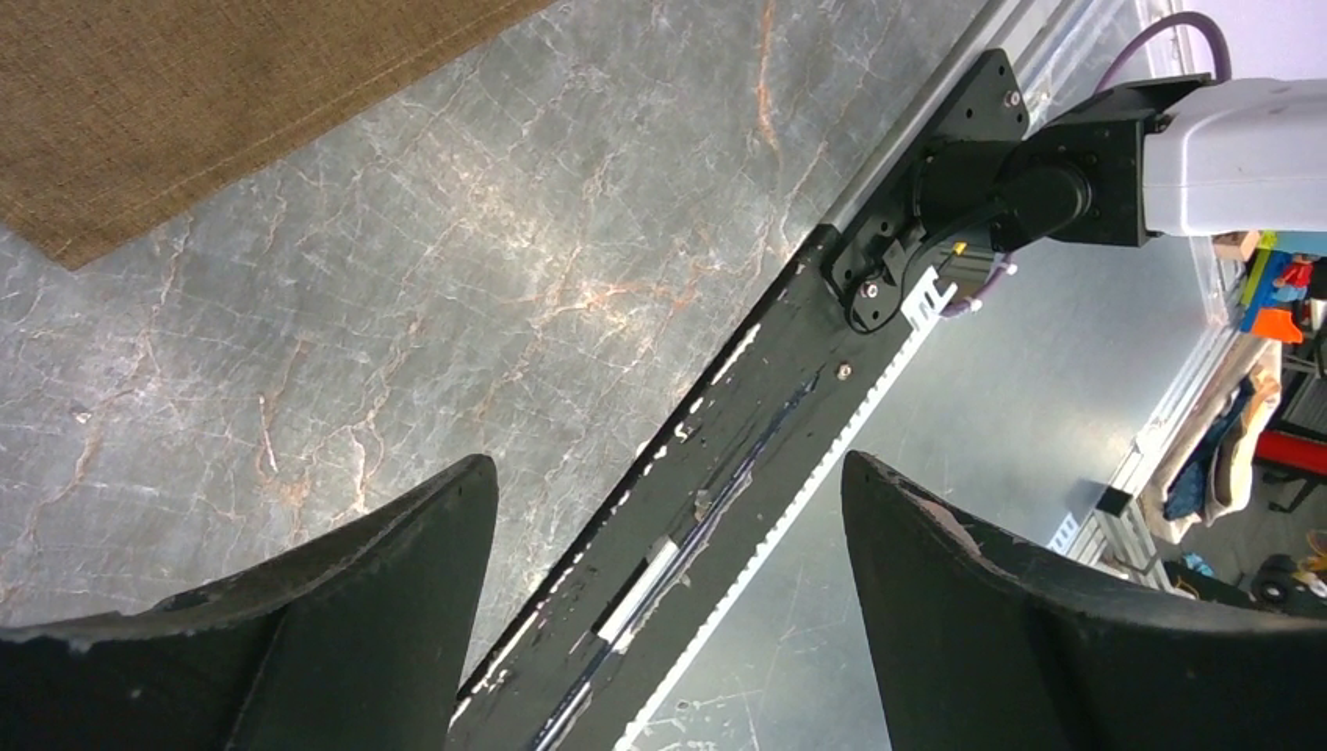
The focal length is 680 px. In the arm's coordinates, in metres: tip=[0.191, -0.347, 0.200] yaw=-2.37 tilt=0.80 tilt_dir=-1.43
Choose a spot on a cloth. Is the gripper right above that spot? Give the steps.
Cloth: at (163, 93)
Where the gripper would land: (451, 325)
Gap right in the picture ≈ -0.092 m
Gap up in the picture ≈ 0.092 m
Picture right, in the arm's axes = (cos(yaw), sin(yaw)) = (cos(-2.37), sin(-2.37)) = (-0.717, -0.697)
Picture up, in the arm's axes = (-sin(yaw), cos(yaw)) = (0.697, -0.717)
Move = gap right × picture right + gap up × picture up = -0.092 × (-0.717, -0.697) + 0.092 × (0.697, -0.717) = (0.130, -0.002) m
Target = tip + move = (0.191, -0.347) + (0.130, -0.002) = (0.321, -0.349) m
Distance to move = √(0.130² + (-0.002)²) = 0.130 m
Lined up (within 0.02 m)? 0.130 ≥ 0.02, so no
